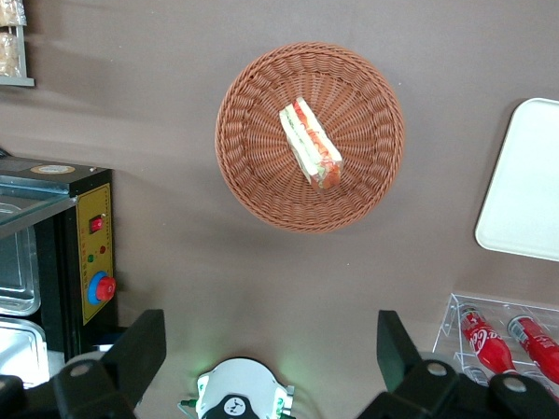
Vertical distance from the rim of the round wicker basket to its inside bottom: 1.8 inches
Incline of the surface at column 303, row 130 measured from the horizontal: 51 deg
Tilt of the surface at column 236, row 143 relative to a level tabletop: 57 deg
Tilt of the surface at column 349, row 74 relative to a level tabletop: 58 deg
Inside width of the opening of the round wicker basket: 10.8 inches
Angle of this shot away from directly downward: 19 deg
